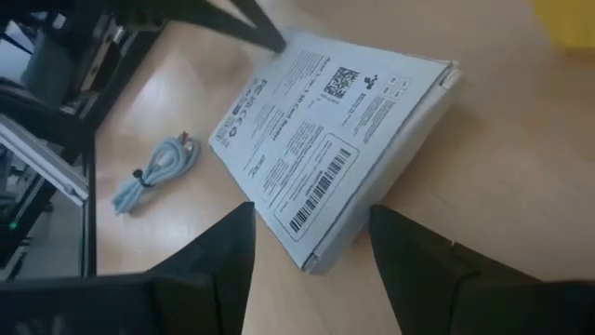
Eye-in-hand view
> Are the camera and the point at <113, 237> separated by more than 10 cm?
yes
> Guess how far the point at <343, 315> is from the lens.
Estimated at 11.5 cm.
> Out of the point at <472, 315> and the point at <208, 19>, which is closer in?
The point at <472, 315>, I think.
